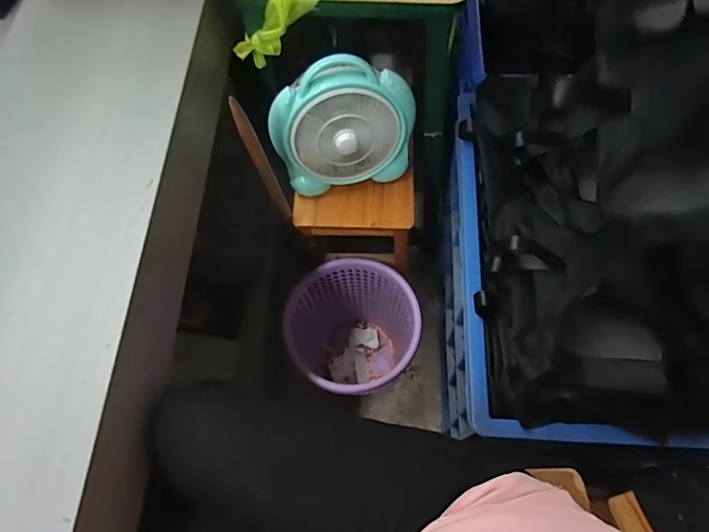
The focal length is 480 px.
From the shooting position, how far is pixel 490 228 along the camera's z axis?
80.0cm

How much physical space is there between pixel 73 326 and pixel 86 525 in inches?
7.35

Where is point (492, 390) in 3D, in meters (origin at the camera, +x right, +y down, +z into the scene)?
(0.199, 0.181, 0.687)

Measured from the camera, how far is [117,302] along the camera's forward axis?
0.49 meters

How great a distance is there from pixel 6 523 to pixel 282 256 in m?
0.68

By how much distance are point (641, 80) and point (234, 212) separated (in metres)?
0.72

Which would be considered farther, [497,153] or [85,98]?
[497,153]

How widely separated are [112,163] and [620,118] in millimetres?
566

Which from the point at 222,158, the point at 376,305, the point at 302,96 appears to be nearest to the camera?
the point at 302,96

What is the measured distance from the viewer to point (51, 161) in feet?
1.92

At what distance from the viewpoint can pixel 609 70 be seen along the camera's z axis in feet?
1.54

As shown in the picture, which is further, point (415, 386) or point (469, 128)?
point (415, 386)

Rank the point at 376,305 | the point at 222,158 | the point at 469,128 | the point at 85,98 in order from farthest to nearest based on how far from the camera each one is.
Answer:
1. the point at 376,305
2. the point at 222,158
3. the point at 469,128
4. the point at 85,98

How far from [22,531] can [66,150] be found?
16.57 inches

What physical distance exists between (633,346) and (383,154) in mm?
489

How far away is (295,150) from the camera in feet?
2.61

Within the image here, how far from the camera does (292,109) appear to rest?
0.74 meters

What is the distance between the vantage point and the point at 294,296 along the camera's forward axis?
3.288 feet

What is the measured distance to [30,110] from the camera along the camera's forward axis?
61.9 cm

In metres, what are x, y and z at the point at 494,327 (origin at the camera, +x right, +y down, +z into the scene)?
(0.208, 0.092, 0.705)

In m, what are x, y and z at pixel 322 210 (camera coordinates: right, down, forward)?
(-0.059, -0.104, 0.884)

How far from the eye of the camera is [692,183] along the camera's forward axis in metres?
0.44

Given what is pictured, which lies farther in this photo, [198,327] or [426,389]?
[426,389]
